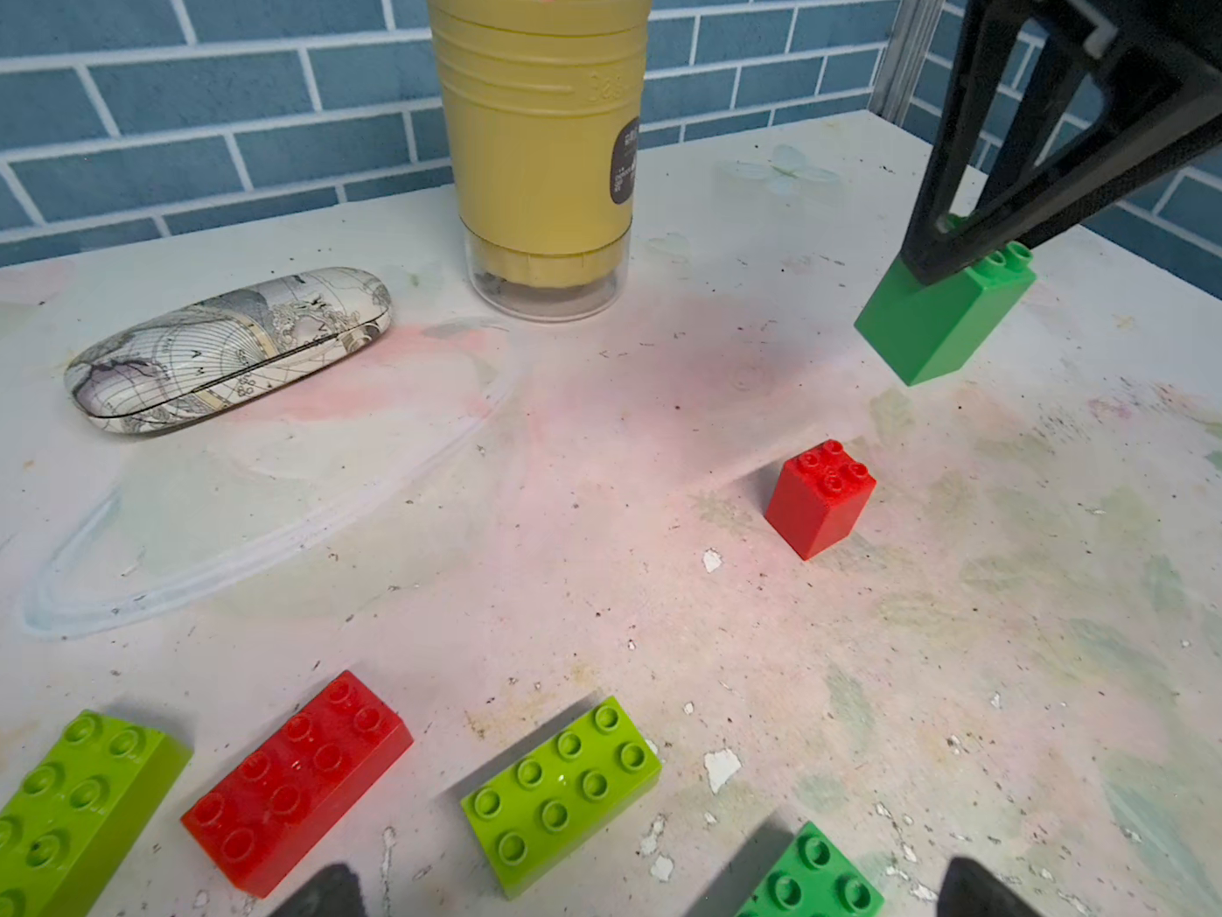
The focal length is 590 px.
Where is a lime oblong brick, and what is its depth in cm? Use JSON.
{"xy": [540, 808], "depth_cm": 20.0}
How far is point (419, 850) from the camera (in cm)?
20.7
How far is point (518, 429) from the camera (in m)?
0.327
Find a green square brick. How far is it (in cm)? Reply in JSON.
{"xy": [925, 327], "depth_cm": 19.7}
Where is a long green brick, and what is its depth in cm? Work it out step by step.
Pixel: (15, 899)
Opposite edges: (4, 807), (110, 878)
Size in pixels = √((110 − 4)² + (878 − 807)²) = 128 px
Actual size ≈ 3.9 cm
Distance = focal length × actual size ÷ size in pixels = 590 × 3.9 ÷ 128 = 18.0 cm
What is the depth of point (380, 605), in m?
0.259
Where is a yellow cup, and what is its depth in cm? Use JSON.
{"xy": [540, 65], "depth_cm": 28.0}
